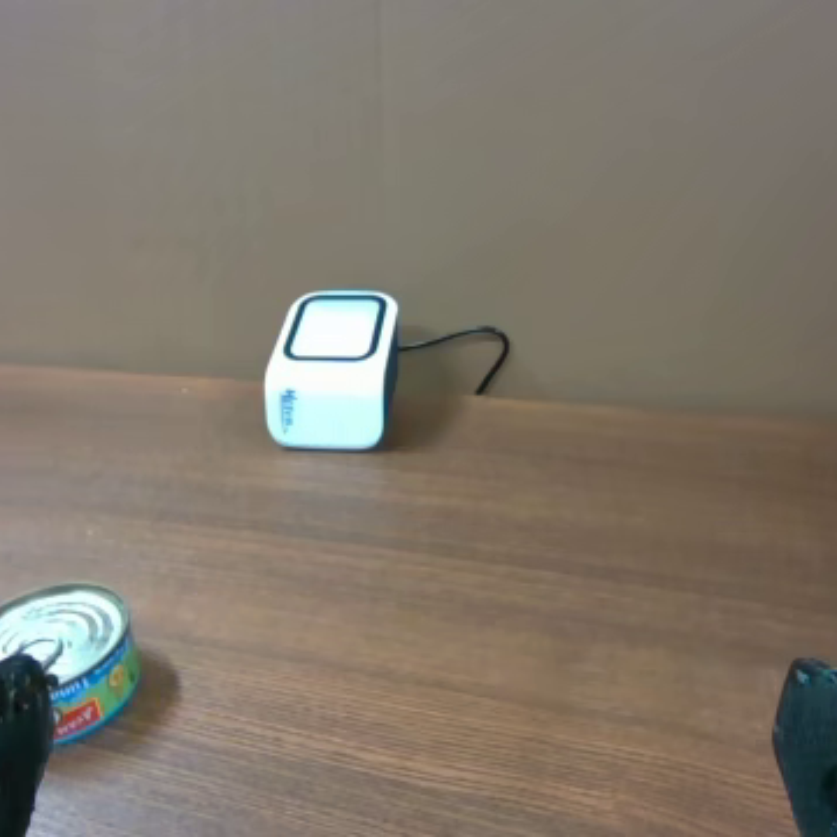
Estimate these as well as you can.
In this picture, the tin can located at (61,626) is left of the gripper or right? left
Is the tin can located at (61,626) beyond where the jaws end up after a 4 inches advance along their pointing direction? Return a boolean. True
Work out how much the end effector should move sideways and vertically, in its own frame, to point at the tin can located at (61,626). Left by 6.4 inches, down by 6.3 inches
